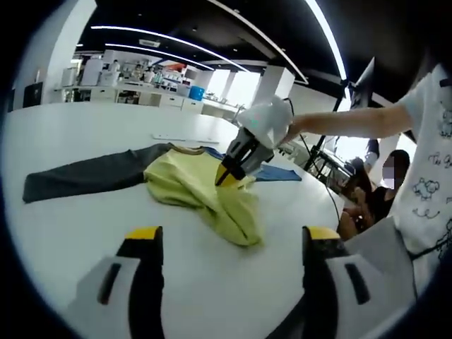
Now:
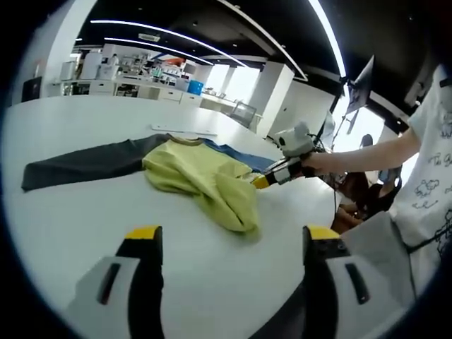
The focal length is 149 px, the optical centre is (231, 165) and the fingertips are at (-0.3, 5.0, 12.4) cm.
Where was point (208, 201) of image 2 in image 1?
[211, 214]
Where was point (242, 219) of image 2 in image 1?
[246, 232]
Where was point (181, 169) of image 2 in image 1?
[184, 181]
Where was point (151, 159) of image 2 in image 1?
[153, 170]
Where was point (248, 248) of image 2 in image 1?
[251, 261]
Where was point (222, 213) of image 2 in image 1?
[225, 226]
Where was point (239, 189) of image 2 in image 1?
[241, 200]
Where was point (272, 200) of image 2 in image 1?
[275, 210]
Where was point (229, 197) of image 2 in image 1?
[232, 209]
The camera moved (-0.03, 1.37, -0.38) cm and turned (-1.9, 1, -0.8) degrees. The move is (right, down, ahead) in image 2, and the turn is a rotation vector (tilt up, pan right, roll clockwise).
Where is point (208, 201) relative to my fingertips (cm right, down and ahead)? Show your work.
In image 1: (211, 214)
Lens distortion: small
Without the rotation = (211, 214) rotated by (1.9, -1, 0.8) degrees = (208, 208)
Parallax in y = 208 − 201 = 7 px, too small to triangulate
Estimated depth ≈ 26.1 cm
Right of the camera ≈ -4.2 cm
Down from the camera ≈ 6.4 cm
Offset = (right, down, depth) − fingertips = (-4.2, 6.4, 26.1) − (-0.3, 5.0, 12.4) = (-3.9, 1.4, 13.7) cm
Between the fingers? no
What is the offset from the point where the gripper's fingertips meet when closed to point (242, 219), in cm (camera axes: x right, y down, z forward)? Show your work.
In image 1: (246, 232)
Lens distortion: small
Without the rotation = (246, 232) rotated by (1.9, -1, 0.8) degrees = (242, 226)
Parallax in y = 226 − 219 = 7 px, too small to triangulate
Estimated depth ≈ 22.6 cm
Right of the camera ≈ 1.8 cm
Down from the camera ≈ 8.6 cm
Offset = (right, down, depth) − fingertips = (1.8, 8.6, 22.6) − (-0.3, 5.0, 12.4) = (2.1, 3.6, 10.2) cm
Between the fingers? no
